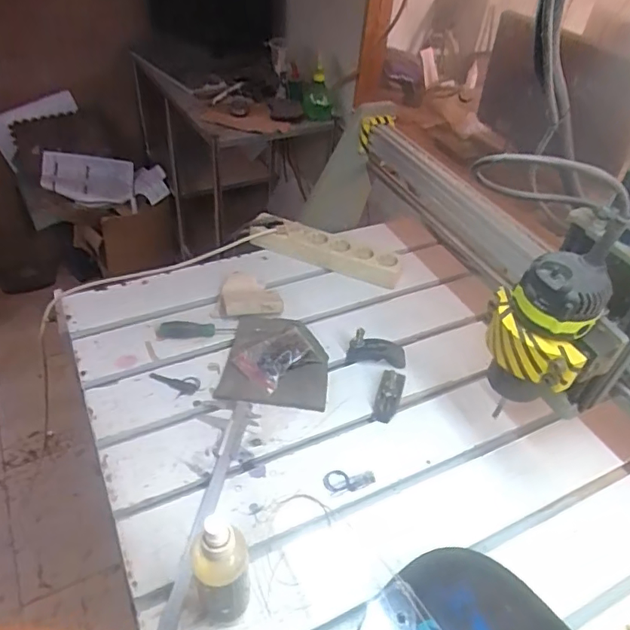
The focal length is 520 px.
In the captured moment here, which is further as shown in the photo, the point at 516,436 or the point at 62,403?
the point at 62,403

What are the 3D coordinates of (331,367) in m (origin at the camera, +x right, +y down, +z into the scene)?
(0.024, 0.079, 0.786)

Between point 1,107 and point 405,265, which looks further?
point 1,107

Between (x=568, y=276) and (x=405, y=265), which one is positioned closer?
(x=568, y=276)

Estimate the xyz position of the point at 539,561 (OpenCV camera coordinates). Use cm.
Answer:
(25.9, 28.5, 60.7)

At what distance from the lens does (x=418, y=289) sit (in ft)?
3.05

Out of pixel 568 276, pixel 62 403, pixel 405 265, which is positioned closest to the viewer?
pixel 568 276

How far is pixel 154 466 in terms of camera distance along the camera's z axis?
64.5cm

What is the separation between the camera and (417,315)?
34.56 inches

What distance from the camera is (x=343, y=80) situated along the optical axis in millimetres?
1334

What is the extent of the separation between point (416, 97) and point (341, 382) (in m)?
1.28

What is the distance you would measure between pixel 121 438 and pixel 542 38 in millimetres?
629

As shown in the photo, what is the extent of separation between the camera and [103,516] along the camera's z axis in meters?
1.41

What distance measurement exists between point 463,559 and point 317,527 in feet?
0.55

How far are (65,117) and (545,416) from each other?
166.4 centimetres

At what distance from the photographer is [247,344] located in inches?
30.61

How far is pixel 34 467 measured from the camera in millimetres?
1480

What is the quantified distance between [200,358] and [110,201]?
3.950 feet

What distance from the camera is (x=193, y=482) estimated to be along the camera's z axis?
0.64m

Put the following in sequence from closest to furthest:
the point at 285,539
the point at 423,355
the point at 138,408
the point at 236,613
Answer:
the point at 236,613, the point at 285,539, the point at 138,408, the point at 423,355

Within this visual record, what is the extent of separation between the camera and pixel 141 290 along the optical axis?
873 millimetres

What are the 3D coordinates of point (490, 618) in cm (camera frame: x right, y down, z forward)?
(16.8, 29.0, 50.1)

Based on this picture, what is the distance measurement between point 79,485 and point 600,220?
1427 mm
